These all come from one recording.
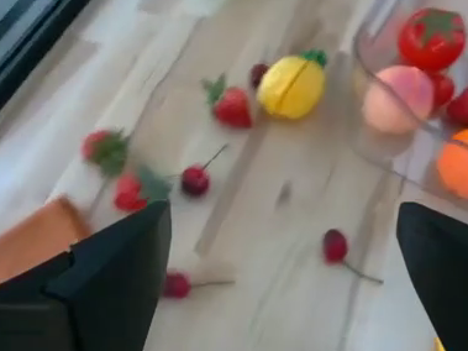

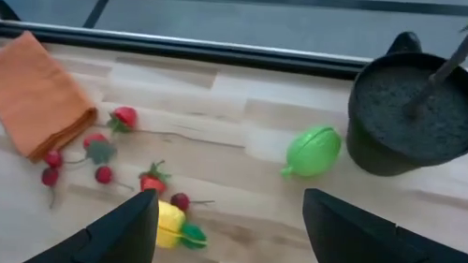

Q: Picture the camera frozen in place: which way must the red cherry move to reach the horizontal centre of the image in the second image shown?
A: right
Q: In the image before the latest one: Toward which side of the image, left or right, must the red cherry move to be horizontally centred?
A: left
